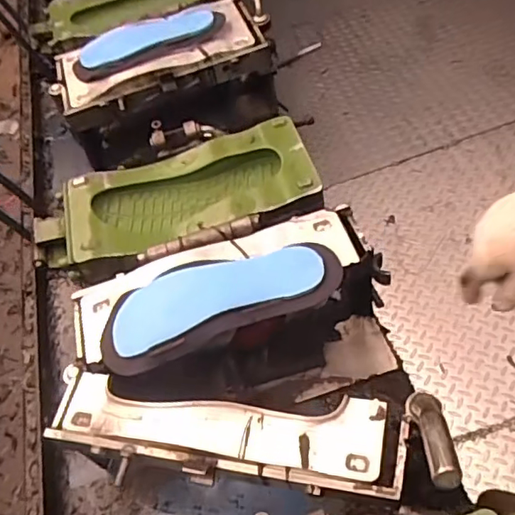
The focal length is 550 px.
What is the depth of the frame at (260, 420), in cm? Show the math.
Endpoints: (43, 432), (407, 432)
Physical span ~ 41.2 cm
Span in pixels = 407 - 43 = 364 px
Distance from the camera = focal length * physical span / span in pixels = 550 * 41.2 / 364 = 62.3 cm
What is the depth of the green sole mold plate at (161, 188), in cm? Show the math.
Endpoints: (34, 237), (310, 156)
Physical span ~ 40.0 cm
Span in pixels = sqrt((310 - 34)**2 + (237 - 156)**2) = 288 px
Distance from the camera = focal length * physical span / span in pixels = 550 * 40.0 / 288 = 76.4 cm
